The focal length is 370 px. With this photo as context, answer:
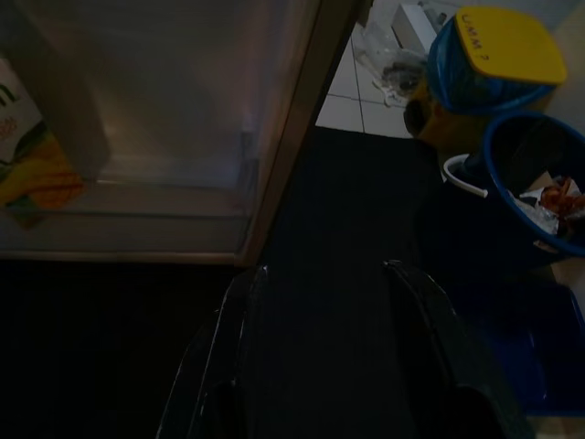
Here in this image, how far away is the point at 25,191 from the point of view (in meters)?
0.372

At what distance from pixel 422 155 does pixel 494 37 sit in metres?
0.341

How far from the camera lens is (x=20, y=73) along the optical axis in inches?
13.67

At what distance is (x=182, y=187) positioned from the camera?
48.4 centimetres

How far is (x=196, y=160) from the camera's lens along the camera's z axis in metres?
0.453

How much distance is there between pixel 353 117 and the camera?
1.107 meters

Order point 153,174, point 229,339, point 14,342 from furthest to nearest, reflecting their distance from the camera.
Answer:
1. point 14,342
2. point 153,174
3. point 229,339

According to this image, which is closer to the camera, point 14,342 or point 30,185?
point 30,185

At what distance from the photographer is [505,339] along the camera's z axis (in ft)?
2.915

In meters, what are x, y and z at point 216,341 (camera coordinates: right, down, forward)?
(-0.015, 0.025, 0.073)

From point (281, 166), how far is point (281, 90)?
0.408 feet

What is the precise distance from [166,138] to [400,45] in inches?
45.48

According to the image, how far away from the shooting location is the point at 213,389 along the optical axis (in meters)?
0.064

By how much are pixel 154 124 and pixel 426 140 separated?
898mm

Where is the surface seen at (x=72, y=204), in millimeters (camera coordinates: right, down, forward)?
(-259, -12, 437)

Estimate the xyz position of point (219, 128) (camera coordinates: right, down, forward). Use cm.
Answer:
(-8.1, -9.6, 41.5)

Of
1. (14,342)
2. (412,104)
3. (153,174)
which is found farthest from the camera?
(412,104)

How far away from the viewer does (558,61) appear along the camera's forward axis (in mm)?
919

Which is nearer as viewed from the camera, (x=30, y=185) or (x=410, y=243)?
(x=30, y=185)

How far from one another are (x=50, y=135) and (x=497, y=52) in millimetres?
959

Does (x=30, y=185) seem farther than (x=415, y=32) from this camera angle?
No

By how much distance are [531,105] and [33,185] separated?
3.523ft

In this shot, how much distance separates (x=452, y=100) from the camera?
0.956 meters
